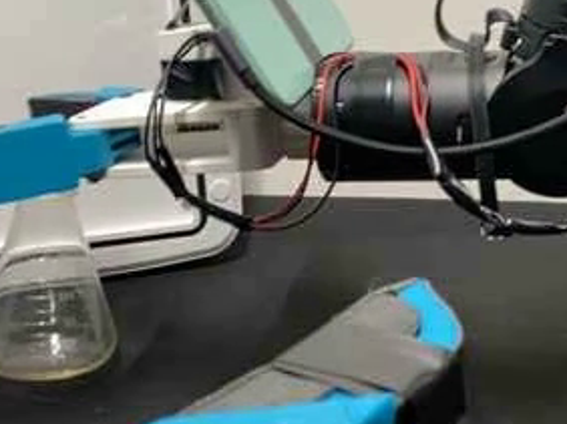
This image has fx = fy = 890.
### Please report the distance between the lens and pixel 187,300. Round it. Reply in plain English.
Pixel 187,300 is at a depth of 0.61 meters.

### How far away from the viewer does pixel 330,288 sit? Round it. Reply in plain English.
The distance from the camera to pixel 330,288 is 0.62 meters.

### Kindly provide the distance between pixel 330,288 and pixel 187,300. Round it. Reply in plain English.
As the crow flies, pixel 330,288 to pixel 187,300 is 0.10 meters.

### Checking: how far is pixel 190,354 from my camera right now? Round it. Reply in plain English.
Seen from the camera, pixel 190,354 lies at a depth of 0.54 meters.

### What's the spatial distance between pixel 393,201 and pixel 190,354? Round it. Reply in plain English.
The distance of pixel 393,201 from pixel 190,354 is about 0.30 meters.

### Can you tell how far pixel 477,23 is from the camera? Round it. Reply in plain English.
The depth of pixel 477,23 is 0.72 meters.

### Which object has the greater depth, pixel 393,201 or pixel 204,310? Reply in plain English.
Between pixel 393,201 and pixel 204,310, the object deeper in the scene is pixel 393,201.

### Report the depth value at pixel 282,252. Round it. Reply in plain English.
Pixel 282,252 lies at roughly 0.69 meters from the camera.

